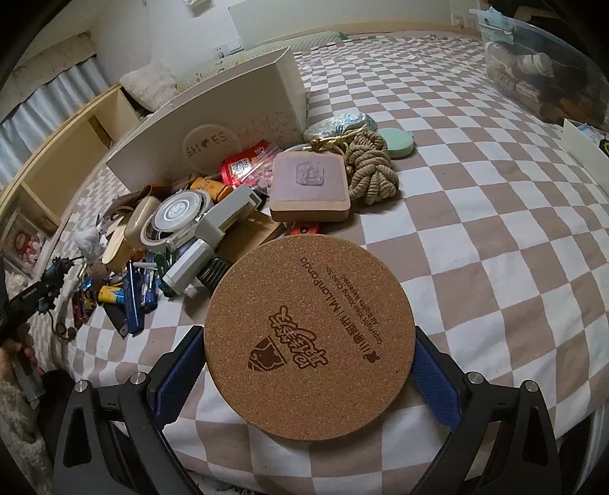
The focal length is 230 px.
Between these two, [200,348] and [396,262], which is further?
[396,262]

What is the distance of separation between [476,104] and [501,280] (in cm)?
34.2

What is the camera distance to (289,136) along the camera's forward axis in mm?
255

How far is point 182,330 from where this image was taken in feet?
0.546

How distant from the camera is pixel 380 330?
0.093 m

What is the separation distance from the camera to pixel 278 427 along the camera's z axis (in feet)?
0.268

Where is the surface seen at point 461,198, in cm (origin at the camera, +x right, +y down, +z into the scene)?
(13.1, -5.3, 16.2)

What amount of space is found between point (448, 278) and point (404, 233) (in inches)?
1.90

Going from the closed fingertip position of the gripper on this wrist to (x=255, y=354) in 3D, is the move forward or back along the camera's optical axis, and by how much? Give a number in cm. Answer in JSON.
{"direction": "back", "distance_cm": 3.6}

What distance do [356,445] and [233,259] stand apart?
163 mm

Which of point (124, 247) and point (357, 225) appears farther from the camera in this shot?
point (124, 247)

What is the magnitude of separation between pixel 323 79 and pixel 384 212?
1.550 feet

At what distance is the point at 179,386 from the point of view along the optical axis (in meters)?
0.074

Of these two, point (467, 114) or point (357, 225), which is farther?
point (467, 114)

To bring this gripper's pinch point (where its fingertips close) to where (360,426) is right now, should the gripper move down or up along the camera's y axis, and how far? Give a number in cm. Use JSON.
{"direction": "down", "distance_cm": 3.3}

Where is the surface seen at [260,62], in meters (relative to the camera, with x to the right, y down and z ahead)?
(-0.094, -0.404, 0.342)

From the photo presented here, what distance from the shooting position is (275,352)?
0.304 ft

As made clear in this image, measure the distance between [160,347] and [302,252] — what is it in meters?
0.155

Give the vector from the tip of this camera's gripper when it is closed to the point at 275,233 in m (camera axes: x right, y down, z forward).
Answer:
(-0.027, -0.061, 0.067)

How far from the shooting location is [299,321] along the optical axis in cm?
9.6

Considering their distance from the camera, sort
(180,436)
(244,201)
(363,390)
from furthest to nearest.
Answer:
(244,201) → (180,436) → (363,390)

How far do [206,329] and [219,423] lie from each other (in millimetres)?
76

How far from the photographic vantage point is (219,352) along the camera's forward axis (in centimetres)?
9.4

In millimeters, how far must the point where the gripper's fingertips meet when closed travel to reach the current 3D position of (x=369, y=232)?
86

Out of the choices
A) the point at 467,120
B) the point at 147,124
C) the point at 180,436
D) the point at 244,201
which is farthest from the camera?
the point at 147,124

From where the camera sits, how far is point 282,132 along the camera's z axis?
0.250m

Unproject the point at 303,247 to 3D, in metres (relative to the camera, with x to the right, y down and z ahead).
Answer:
(-0.001, -0.006, 0.106)
